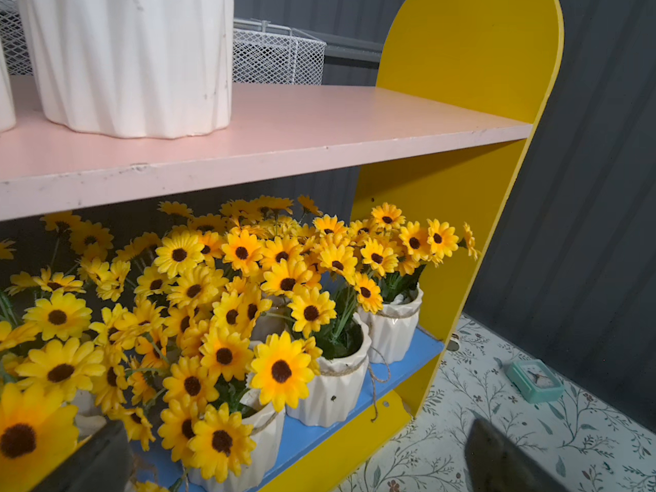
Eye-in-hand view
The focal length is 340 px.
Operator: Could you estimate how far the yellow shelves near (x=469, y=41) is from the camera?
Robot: Approximately 14.6 inches
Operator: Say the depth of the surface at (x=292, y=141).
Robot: Approximately 6.7 inches
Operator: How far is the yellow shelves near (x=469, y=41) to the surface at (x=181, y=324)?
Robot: Approximately 15.0 inches
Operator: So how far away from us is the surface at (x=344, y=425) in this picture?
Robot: Approximately 13.9 inches
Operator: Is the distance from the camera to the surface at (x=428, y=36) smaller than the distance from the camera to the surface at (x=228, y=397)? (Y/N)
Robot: N
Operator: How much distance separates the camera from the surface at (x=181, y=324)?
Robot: Approximately 9.8 inches
